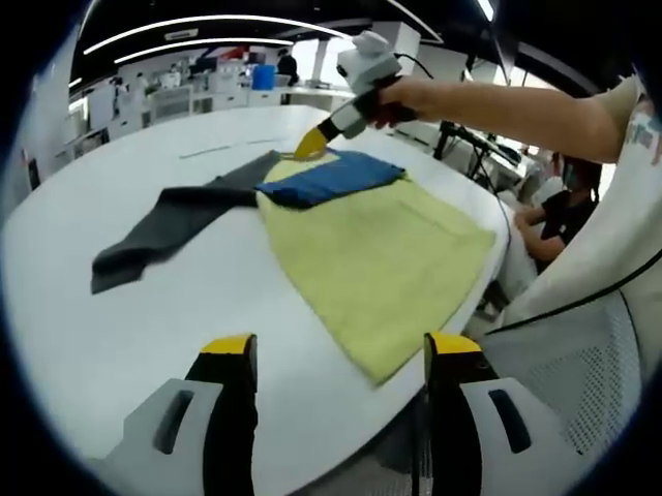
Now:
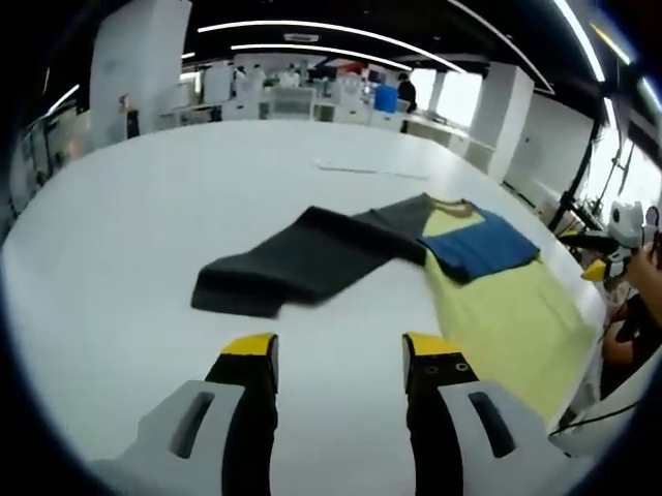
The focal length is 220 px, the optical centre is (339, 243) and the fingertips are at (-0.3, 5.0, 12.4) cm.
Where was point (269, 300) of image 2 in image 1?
[134, 266]
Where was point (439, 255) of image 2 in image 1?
[273, 195]
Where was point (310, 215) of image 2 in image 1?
[164, 195]
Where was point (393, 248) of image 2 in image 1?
[232, 200]
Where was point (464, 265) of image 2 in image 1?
[300, 197]
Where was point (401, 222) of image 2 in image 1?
[243, 178]
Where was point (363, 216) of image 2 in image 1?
[210, 183]
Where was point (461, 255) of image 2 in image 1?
[298, 190]
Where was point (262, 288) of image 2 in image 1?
[129, 259]
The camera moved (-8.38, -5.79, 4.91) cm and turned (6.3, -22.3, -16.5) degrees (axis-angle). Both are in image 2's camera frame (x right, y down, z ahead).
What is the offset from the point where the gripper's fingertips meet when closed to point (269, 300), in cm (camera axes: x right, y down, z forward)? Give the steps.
In image 1: (134, 266)
Lens distortion: too large to triangulate
Depth by eye ≈ 18.8 cm
Right of the camera ≈ -6.3 cm
Down from the camera ≈ 5.2 cm
From the fingertips = (right, down, depth) - fingertips = (-6.3, 5.2, 18.8) - (-0.3, 5.0, 12.4) = (-6.0, 0.2, 6.4) cm
Is that point where the fingertips would close? no
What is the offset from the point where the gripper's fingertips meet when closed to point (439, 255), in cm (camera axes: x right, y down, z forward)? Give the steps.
In image 1: (273, 195)
Lens distortion: too large to triangulate
Depth by eye ≈ 25.8 cm
Right of the camera ≈ 12.5 cm
Down from the camera ≈ 1.6 cm
From the fingertips = (right, down, depth) - fingertips = (12.5, 1.6, 25.8) - (-0.3, 5.0, 12.4) = (12.8, -3.4, 13.4) cm
Is that point where the fingertips would close? no
